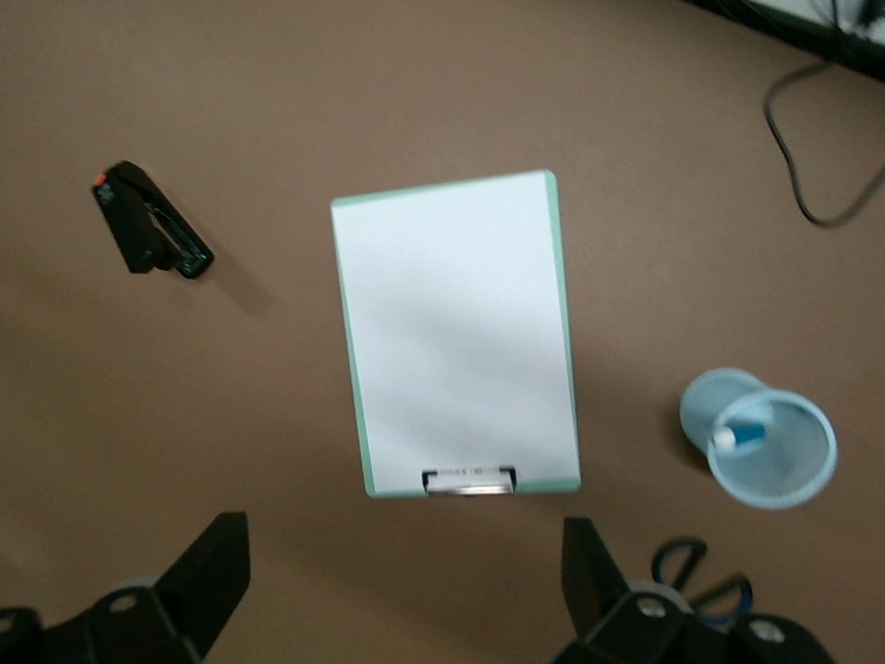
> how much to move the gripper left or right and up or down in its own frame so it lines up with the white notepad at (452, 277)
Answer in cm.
right: 2.1, up: 7.3
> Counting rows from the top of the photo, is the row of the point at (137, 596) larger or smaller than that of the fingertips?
larger
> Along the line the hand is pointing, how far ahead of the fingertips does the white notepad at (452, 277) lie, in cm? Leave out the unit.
37.0
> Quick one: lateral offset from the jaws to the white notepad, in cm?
right: 2.1
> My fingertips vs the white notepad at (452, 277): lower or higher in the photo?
lower
